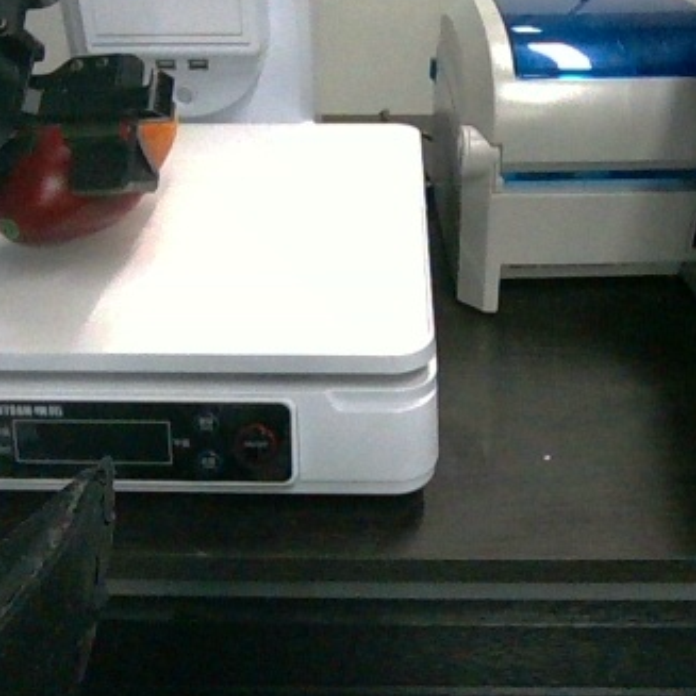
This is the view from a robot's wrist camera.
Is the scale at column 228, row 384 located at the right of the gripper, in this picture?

No.

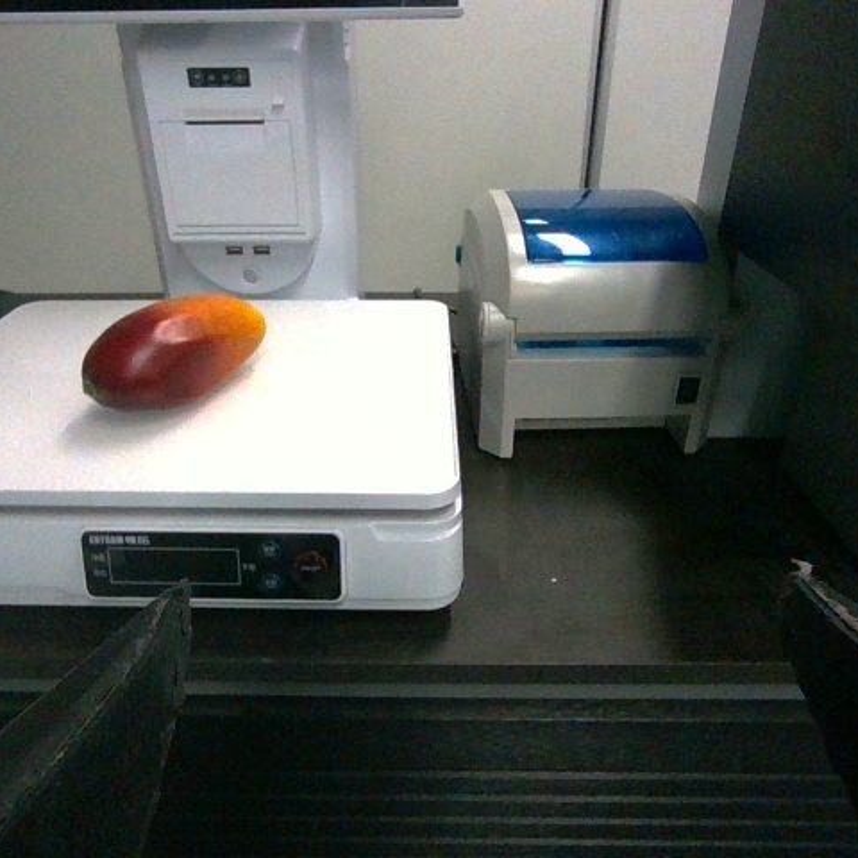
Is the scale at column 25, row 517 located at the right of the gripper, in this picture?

No.

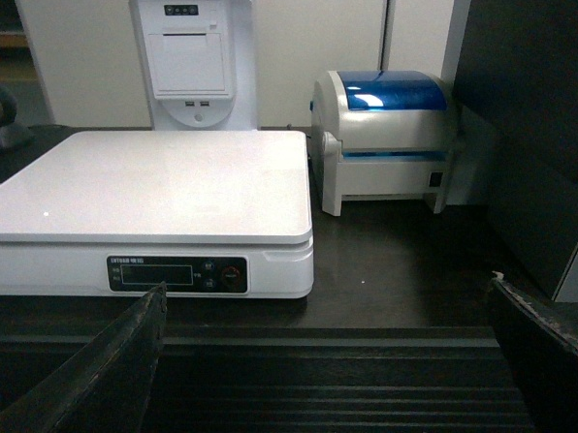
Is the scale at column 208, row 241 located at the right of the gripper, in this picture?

No.

